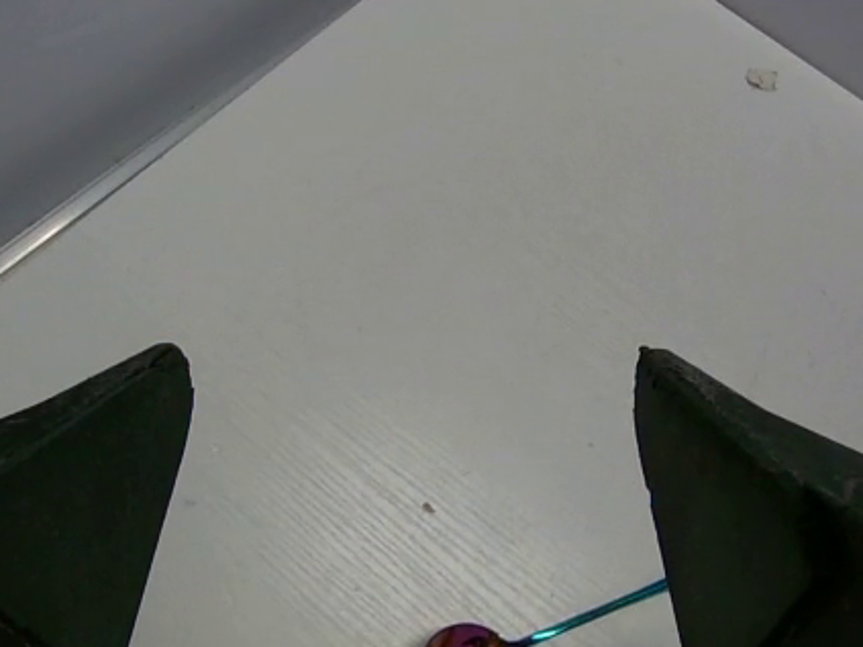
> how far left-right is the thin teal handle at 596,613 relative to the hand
Estimate: 0.087 metres to the right.
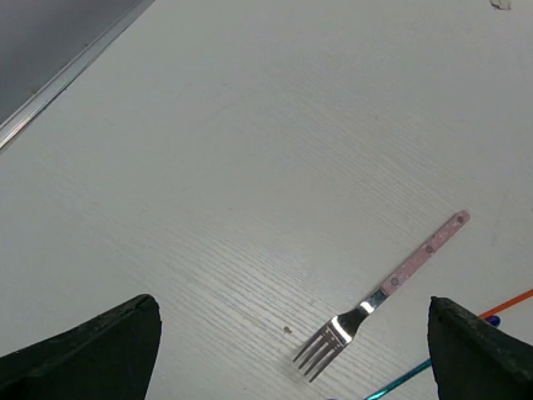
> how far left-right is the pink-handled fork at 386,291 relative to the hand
Estimate: 0.069 metres to the right.
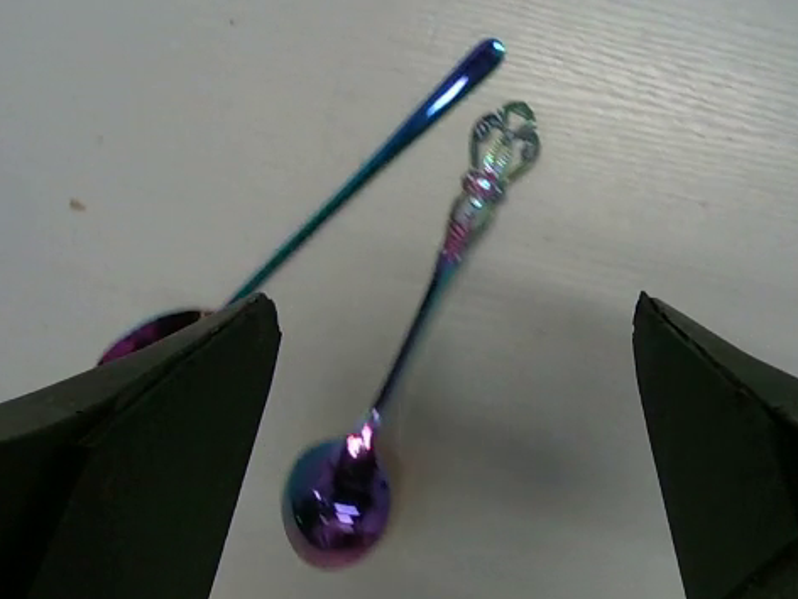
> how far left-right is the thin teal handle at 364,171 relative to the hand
Estimate: 0.040 metres to the left.
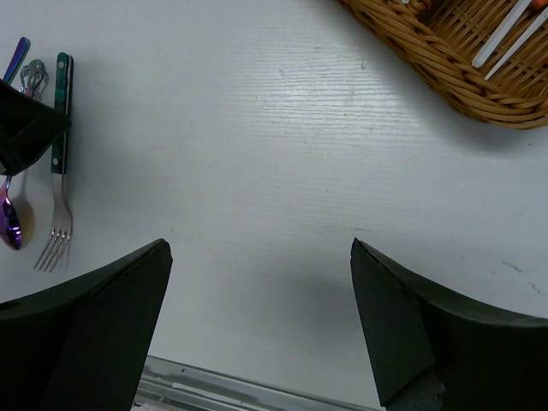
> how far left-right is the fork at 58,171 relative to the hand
Estimate: 0.210 metres to the left.
